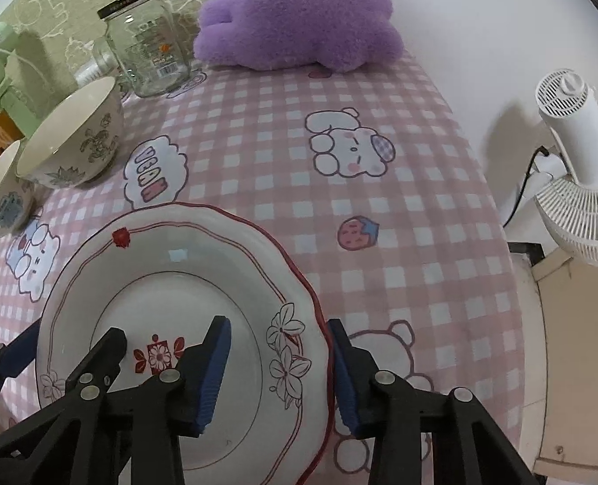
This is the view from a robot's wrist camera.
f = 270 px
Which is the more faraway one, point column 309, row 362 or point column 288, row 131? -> point column 288, row 131
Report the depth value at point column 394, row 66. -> 25.0 cm
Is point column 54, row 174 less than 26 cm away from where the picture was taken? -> yes
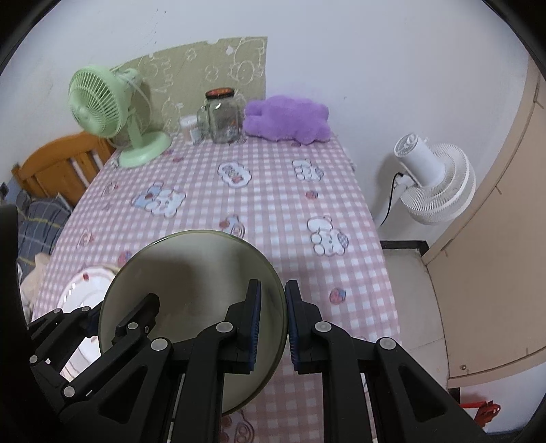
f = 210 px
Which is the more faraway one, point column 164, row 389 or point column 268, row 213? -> point column 268, row 213
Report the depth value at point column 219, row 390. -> 5.1 cm
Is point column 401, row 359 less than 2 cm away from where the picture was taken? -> no
